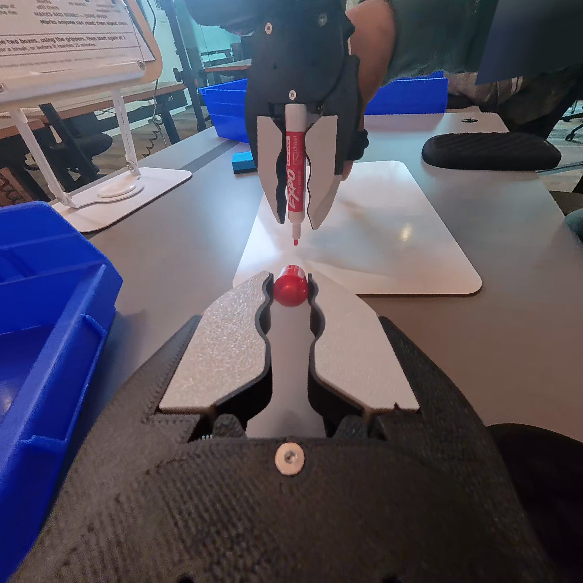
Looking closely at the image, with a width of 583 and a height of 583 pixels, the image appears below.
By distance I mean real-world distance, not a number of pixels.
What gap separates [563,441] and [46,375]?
0.27 metres

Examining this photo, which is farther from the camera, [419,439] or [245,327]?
[245,327]

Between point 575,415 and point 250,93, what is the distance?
0.31m

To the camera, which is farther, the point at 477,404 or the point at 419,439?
the point at 477,404

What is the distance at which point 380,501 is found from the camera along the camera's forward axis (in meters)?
0.04

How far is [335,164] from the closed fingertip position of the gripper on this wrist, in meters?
0.11

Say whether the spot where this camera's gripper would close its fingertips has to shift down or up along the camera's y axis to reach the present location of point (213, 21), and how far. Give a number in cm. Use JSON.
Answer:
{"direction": "up", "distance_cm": 12.1}

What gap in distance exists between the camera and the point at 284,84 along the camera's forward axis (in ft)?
0.60

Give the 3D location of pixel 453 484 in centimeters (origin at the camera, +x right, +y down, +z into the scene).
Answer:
(3.1, 3.7, 4.7)

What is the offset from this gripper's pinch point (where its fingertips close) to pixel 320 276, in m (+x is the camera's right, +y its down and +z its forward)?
(0.015, 0.001, -0.024)

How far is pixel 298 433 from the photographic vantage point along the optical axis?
0.15 m

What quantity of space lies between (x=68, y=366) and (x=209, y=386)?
134 millimetres

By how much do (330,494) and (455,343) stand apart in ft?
0.58

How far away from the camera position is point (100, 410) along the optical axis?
0.17m

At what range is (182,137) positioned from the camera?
3.53 m

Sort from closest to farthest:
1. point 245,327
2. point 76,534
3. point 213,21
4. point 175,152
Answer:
point 76,534 → point 245,327 → point 213,21 → point 175,152

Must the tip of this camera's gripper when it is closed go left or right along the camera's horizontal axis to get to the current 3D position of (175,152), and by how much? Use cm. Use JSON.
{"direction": "left", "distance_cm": 28.1}

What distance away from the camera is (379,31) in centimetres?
19.0

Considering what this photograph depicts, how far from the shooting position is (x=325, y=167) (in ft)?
0.66

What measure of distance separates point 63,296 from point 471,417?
287 millimetres

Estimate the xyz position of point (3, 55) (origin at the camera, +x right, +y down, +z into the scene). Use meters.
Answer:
(-0.303, -0.249, 0.257)

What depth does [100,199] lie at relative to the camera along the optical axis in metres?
0.40

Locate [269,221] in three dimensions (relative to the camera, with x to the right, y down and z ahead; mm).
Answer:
(-29, -93, 325)

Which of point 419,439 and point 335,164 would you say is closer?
point 419,439

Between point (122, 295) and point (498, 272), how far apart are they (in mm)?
365

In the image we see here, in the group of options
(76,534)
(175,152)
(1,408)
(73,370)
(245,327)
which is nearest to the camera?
(76,534)

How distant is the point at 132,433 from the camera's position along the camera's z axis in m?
0.06
